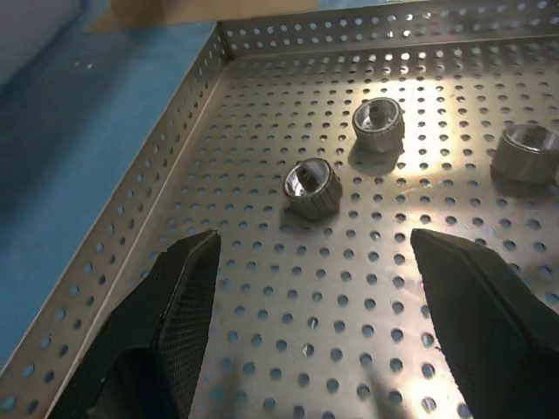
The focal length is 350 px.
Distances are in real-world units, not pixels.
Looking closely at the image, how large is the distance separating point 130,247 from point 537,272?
251 mm

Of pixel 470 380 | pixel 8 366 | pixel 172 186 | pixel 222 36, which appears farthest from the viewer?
pixel 222 36

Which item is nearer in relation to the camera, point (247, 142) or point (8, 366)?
point (8, 366)

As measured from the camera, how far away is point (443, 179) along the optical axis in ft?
0.731

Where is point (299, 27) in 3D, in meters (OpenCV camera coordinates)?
(0.021, -0.186, 0.347)

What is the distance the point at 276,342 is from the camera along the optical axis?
7.20 inches

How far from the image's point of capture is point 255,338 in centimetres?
18.6

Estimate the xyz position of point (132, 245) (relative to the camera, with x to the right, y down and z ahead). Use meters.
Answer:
(-0.106, 0.026, 0.246)

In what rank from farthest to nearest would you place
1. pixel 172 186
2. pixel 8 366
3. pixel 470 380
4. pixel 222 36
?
1. pixel 222 36
2. pixel 172 186
3. pixel 8 366
4. pixel 470 380

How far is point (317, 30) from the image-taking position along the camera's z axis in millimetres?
343

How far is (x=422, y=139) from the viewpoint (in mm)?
251

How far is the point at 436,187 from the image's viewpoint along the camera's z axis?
8.67 inches

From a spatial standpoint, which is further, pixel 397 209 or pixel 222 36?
pixel 222 36

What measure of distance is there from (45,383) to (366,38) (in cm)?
37.0

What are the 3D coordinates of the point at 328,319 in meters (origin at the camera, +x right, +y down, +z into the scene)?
(0.027, 0.060, 0.184)

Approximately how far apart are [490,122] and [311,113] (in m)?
0.135

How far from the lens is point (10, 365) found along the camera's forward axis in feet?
0.588

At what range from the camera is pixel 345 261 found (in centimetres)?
20.3

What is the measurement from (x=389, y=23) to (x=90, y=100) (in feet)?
1.087

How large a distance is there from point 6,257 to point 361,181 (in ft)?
0.916

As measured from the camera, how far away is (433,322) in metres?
0.091

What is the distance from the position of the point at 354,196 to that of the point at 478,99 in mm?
129
